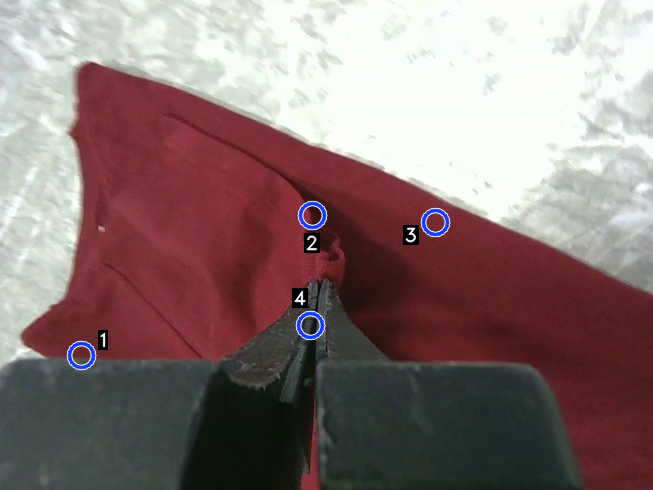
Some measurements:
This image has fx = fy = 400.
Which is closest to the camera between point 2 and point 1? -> point 2
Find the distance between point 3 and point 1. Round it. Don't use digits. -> twenty-eight centimetres
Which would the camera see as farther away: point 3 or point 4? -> point 3
